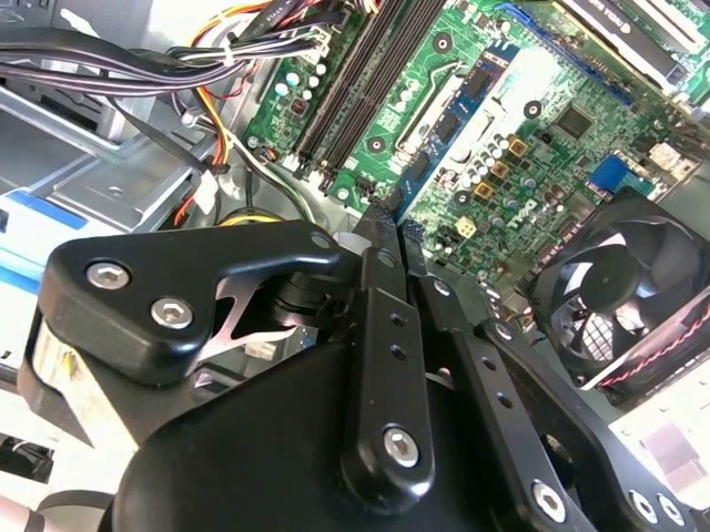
Distance of the blue stick at pixel [455, 116] from the lens? Give it in mm. Just the number. 165
Tell which is farther away: the spot at [459, 150] or the spot at [340, 454]. spot at [459, 150]
I want to know how far the spot at [43, 350] is from the camera. Give it in mm. Just the number. 77
nearer the camera? the spot at [412, 180] or the spot at [645, 336] spot at [412, 180]
Depth reading at the spot at [165, 181]? Give it in mm. Just the number. 215
